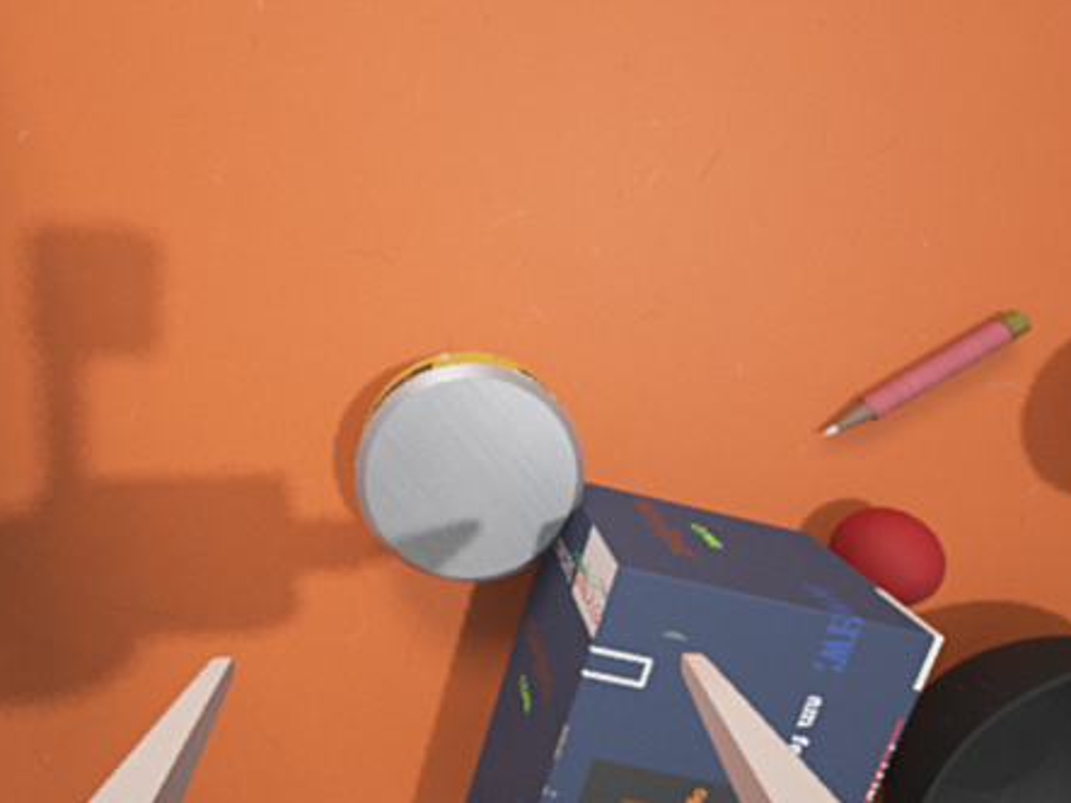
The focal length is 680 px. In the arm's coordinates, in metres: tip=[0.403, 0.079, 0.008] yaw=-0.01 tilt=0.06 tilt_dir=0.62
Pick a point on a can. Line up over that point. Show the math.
Can: at (467, 468)
Going straight down, the gripper lands at: (441, 491)
Offset right in the image ≈ 0.010 m
Offset up in the image ≈ 0.009 m
Image right, in the arm's axes = (cos(yaw), sin(yaw)) = (cos(-0.01), sin(-0.01)) = (1.000, -0.010)
Image up, in the arm's axes = (-sin(yaw), cos(yaw)) = (0.010, 1.000)
Move = offset right × image right + offset up × image up = 0.010 × (1.000, -0.010) + 0.009 × (0.010, 1.000) = (0.010, 0.009) m
Goal = tip + move = (0.403, 0.079) + (0.010, 0.009) = (0.413, 0.088) m
Length of the move = √(0.010² + 0.009²) = 0.013 m
Lined up already (within 0.02 m)? 0.013 < 0.02, so yes
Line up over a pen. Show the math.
Pen: at (936, 368)
Going straight down, the gripper lands at: (441, 491)
Offset right in the image ≈ 0.199 m
Offset up in the image ≈ 0.035 m
Image right, in the arm's axes = (cos(yaw), sin(yaw)) = (cos(-0.01), sin(-0.01)) = (1.000, -0.010)
Image up, in the arm's axes = (-sin(yaw), cos(yaw)) = (0.010, 1.000)
Move = offset right × image right + offset up × image up = 0.199 × (1.000, -0.010) + 0.035 × (0.010, 1.000) = (0.199, 0.033) m
Goal = tip + move = (0.403, 0.079) + (0.199, 0.033) = (0.602, 0.112) m
Length of the move = √(0.199² + 0.033²) = 0.202 m
Lined up already (within 0.02 m)? 0.202 ≥ 0.02, so no
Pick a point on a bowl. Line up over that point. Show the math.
Bowl: at (1062, 801)
Going straight down, the gripper lands at: (441, 491)
Offset right in the image ≈ 0.287 m
Offset up in the image ≈ -0.172 m
Image right, in the arm's axes = (cos(yaw), sin(yaw)) = (cos(-0.01), sin(-0.01)) = (1.000, -0.010)
Image up, in the arm's axes = (-sin(yaw), cos(yaw)) = (0.010, 1.000)
Move = offset right × image right + offset up × image up = 0.287 × (1.000, -0.010) + (-0.172) × (0.010, 1.000) = (0.285, -0.175) m
Goal = tip + move = (0.403, 0.079) + (0.285, -0.175) = (0.688, -0.096) m
Length of the move = √(0.285² + (-0.175)²) = 0.334 m
Lined up already (within 0.02 m)? 0.334 ≥ 0.02, so no
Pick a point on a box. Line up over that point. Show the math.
Box: at (627, 748)
Going straight down, the gripper lands at: (441, 491)
Offset right in the image ≈ 0.058 m
Offset up in the image ≈ -0.073 m
Image right, in the arm's axes = (cos(yaw), sin(yaw)) = (cos(-0.01), sin(-0.01)) = (1.000, -0.010)
Image up, in the arm's axes = (-sin(yaw), cos(yaw)) = (0.010, 1.000)
Move = offset right × image right + offset up × image up = 0.058 × (1.000, -0.010) + (-0.073) × (0.010, 1.000) = (0.057, -0.074) m
Goal = tip + move = (0.403, 0.079) + (0.057, -0.074) = (0.460, 0.005) m
Length of the move = √(0.057² + (-0.074)²) = 0.093 m
Lined up already (within 0.02 m)? 0.093 ≥ 0.02, so no
